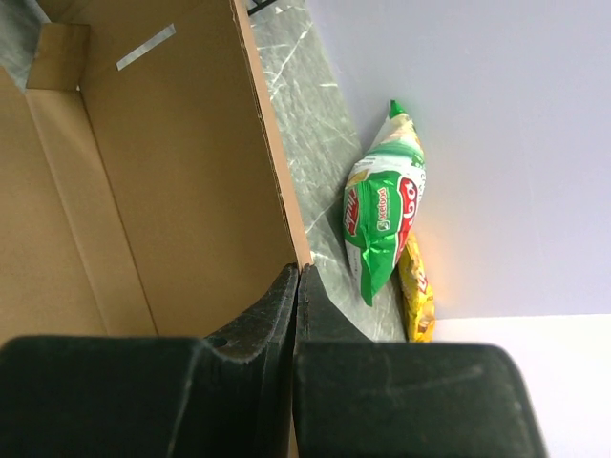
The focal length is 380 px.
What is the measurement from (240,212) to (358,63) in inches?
18.45

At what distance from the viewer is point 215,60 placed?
0.524 ft

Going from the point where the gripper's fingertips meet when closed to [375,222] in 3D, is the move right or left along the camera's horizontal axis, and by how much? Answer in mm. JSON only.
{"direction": "right", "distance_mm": 78}

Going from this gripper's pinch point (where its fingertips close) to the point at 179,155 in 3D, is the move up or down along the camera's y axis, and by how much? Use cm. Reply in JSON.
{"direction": "up", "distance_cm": 5.5}

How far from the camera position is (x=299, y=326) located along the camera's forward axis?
8.5cm

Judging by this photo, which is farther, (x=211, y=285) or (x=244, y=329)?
(x=211, y=285)

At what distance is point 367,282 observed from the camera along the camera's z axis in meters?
0.477

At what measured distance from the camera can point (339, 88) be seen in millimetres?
572

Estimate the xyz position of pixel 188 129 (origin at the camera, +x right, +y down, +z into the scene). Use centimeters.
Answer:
(-6.0, -4.8, 18.3)

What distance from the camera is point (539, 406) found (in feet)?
1.878

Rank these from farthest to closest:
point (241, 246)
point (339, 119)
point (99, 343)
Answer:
1. point (339, 119)
2. point (241, 246)
3. point (99, 343)

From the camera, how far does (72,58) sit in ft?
0.679

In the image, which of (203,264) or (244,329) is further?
(203,264)

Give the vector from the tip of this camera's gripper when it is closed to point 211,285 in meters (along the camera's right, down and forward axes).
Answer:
(-0.050, 0.013, 0.055)

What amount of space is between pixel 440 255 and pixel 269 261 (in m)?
0.608

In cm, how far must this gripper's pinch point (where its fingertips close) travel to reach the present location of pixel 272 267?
2.4

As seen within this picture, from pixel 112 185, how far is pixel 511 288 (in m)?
0.690

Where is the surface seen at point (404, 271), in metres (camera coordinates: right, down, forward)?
(0.153, 0.074, 0.628)

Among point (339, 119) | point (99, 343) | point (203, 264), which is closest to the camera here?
point (99, 343)

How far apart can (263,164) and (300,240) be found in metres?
0.036

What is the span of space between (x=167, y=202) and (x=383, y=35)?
1.472ft

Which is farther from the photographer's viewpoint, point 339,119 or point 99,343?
point 339,119

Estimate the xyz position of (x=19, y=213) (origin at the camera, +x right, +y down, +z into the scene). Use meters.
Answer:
(-0.148, -0.007, 0.188)

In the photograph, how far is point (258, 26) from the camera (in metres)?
0.400

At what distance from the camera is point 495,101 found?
1.734ft

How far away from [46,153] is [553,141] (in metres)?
0.592

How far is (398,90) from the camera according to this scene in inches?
22.41
